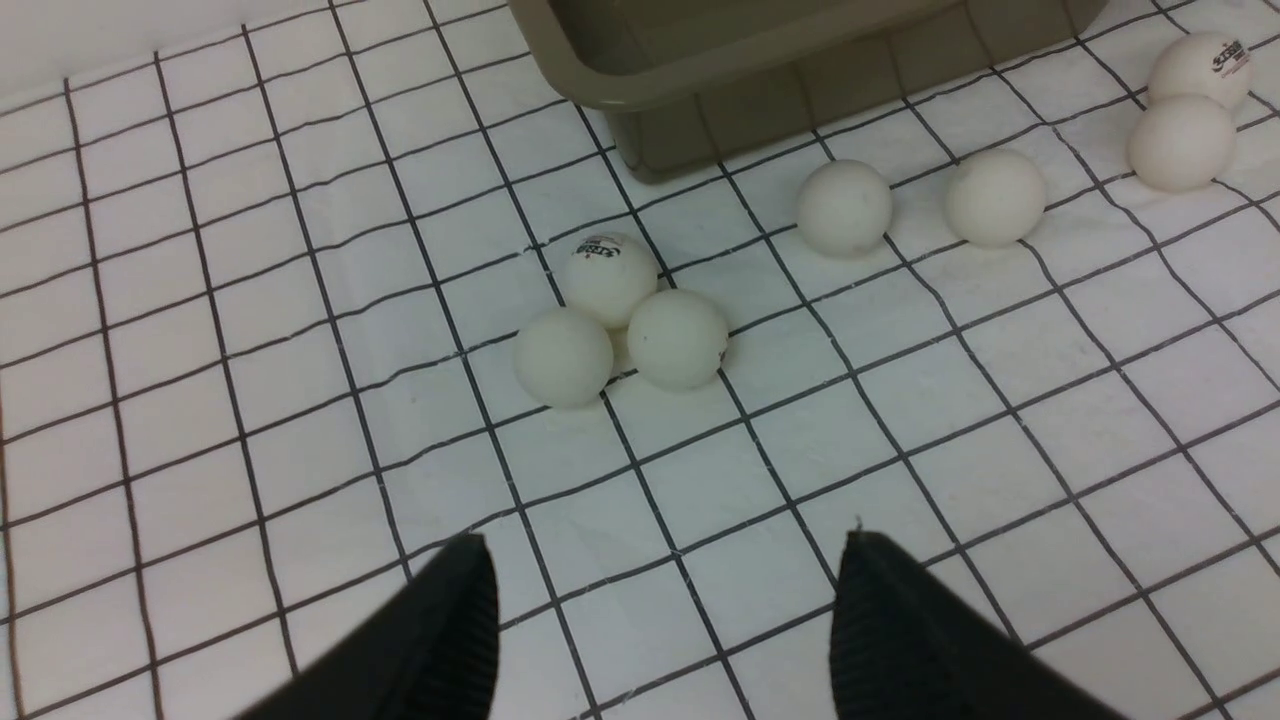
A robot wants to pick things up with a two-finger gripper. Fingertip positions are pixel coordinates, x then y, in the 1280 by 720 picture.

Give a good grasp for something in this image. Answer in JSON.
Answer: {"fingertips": [[919, 190], [1059, 237]]}

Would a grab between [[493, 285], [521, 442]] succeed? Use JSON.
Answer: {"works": false, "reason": "slips"}

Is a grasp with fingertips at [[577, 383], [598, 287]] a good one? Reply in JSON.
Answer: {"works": false, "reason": "too_narrow"}

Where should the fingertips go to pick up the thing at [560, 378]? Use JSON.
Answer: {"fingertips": [[550, 300], [732, 383]]}

